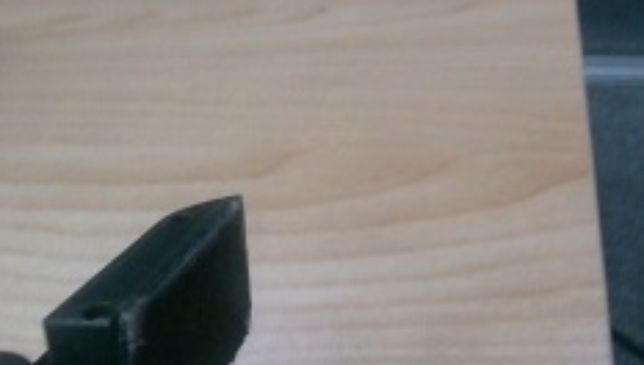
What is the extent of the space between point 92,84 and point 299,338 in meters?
0.160

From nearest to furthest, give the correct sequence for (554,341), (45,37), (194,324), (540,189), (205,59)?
(194,324) → (554,341) → (540,189) → (205,59) → (45,37)

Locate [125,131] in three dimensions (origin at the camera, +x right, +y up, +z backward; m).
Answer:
(-0.069, 0.018, -0.232)

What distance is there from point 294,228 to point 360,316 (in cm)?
3.9

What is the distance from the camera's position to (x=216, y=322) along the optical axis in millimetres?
88

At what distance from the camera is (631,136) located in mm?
1114

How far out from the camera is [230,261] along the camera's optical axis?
9.2 centimetres

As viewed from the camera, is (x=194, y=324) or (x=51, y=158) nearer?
(x=194, y=324)

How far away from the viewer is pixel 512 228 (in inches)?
6.47

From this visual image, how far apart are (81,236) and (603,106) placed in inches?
47.94

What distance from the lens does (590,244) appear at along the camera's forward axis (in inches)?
6.08

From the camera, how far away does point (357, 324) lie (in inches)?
5.96

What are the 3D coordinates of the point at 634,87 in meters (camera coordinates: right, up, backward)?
(0.677, 0.210, -1.223)

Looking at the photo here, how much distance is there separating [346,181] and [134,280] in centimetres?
12.2

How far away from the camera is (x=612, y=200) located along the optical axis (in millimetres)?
1010

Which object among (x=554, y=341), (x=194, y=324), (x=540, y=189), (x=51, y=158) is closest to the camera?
(x=194, y=324)

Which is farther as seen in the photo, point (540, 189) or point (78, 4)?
point (78, 4)

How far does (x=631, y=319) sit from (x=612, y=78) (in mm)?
633

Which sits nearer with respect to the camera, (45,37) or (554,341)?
(554,341)

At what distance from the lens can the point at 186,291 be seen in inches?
3.10

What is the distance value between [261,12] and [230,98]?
0.221 ft

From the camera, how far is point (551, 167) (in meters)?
0.179

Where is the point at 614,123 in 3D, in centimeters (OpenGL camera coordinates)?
(59.7, 12.3, -115.5)
